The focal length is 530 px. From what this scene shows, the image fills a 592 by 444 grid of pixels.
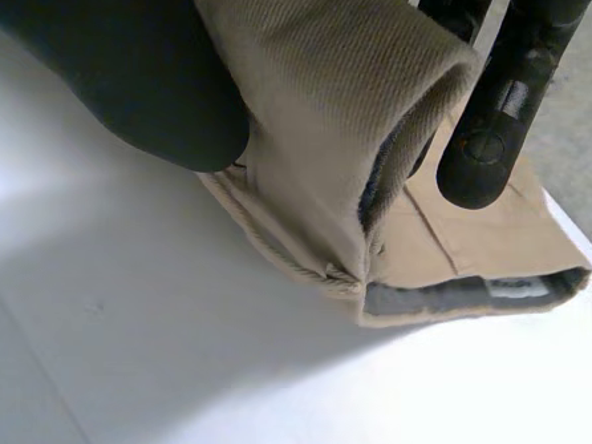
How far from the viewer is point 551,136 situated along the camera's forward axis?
1.798 feet

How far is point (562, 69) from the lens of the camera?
524 millimetres

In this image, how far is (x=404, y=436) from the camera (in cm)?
22.9

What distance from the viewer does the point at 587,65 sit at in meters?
0.512

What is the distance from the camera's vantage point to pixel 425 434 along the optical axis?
0.236 metres

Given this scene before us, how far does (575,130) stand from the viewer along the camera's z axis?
0.534m
